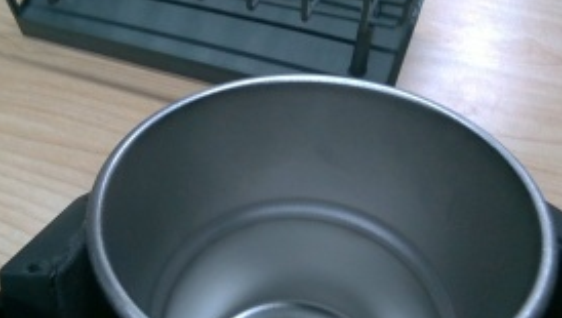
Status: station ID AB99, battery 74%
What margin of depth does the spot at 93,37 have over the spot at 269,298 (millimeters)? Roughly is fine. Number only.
130

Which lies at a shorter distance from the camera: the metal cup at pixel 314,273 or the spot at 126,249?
spot at 126,249

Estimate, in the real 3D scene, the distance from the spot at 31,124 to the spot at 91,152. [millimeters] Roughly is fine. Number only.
42

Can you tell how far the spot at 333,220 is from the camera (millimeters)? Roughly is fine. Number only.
114

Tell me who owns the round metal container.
Can't tell from the photo

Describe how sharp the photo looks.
Slightly soft and grainy

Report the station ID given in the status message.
The station ID is AB99.

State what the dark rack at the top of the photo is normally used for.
A rack like that is normally used for holding or drying dishes.

